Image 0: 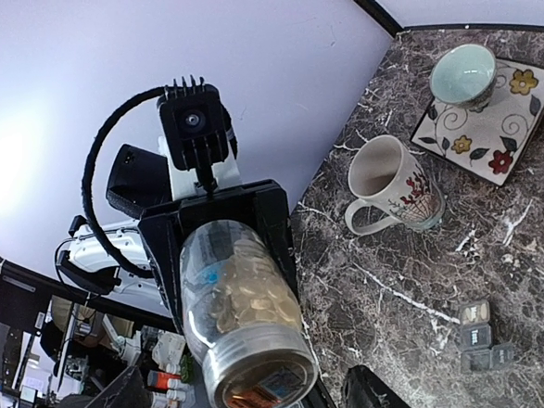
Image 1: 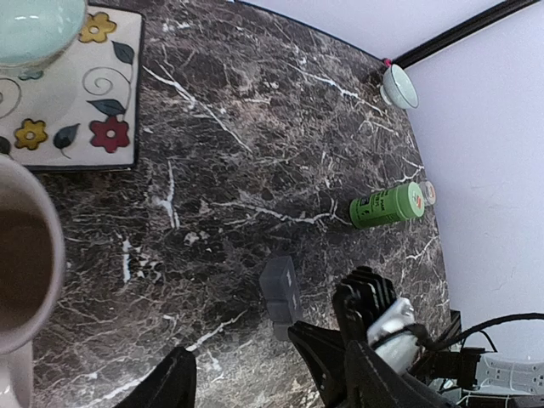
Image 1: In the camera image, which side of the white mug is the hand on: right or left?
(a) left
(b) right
(b) right
